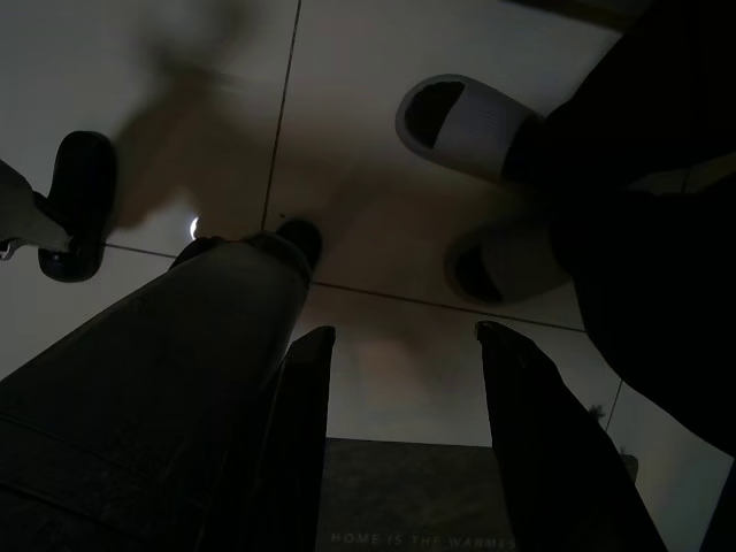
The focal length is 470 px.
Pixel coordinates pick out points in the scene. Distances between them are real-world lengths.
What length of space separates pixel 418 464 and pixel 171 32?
2.180ft

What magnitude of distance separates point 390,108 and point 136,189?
0.334 meters

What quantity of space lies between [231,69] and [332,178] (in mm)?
179

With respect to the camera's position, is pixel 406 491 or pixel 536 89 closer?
pixel 536 89

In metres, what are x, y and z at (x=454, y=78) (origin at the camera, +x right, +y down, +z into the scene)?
(0.104, -0.228, 0.560)

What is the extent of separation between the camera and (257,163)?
0.588 meters

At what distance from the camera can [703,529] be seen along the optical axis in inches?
30.16

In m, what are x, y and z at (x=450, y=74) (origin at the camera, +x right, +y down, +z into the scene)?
(0.101, -0.239, 0.573)

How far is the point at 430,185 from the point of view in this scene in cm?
60.2

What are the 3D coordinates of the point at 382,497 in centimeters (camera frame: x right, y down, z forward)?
(2.1, 34.6, 69.3)

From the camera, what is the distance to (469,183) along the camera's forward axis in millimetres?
604

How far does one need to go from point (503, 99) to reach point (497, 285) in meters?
0.228

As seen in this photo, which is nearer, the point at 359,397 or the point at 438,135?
the point at 438,135

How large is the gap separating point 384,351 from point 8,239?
1.431 feet

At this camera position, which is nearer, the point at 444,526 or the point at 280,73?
the point at 280,73

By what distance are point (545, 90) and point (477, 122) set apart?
0.122 metres

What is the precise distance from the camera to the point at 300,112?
0.577 metres

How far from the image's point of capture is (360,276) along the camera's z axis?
0.619 m

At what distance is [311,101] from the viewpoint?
57.5cm

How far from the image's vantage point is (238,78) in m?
0.568

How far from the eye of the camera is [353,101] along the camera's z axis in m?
0.575
